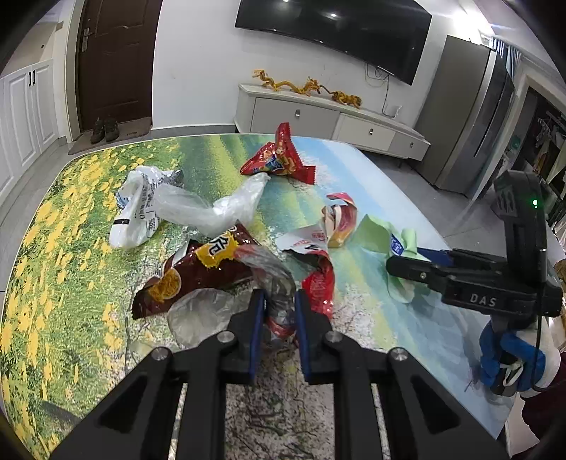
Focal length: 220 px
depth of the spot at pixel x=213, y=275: 137 millimeters
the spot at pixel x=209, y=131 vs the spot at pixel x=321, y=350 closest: The spot at pixel x=321, y=350
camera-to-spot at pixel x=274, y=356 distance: 128 millimeters
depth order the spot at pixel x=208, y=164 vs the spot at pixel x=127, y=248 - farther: The spot at pixel x=208, y=164
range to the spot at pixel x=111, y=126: 1158 millimeters
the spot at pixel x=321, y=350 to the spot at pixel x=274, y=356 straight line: 70 millimeters
